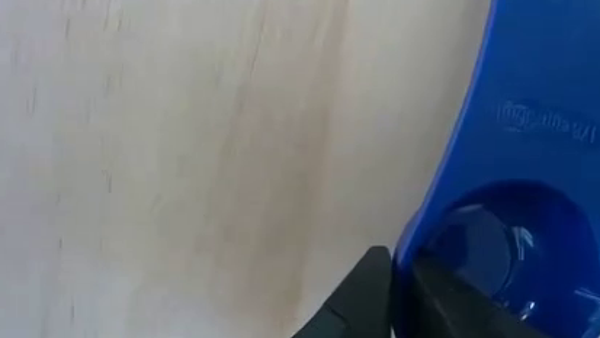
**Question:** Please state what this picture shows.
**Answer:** The picture shows a blue plastic measuring cup with raised lettering at the right, beside the dark fingers of a gripper, above a pale wooden surface.

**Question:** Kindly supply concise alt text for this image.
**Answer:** A blue measuring cup and black gripper fingers over light-coloured wood.

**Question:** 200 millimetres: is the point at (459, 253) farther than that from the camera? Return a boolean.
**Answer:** False

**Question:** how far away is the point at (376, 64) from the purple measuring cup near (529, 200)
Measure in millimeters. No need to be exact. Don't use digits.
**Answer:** Fifty-one millimetres

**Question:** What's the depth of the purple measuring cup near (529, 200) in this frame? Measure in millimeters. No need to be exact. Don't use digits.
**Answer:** One hundred six millimetres

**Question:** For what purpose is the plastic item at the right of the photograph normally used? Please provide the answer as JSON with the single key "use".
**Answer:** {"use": "measuring ingredients"}

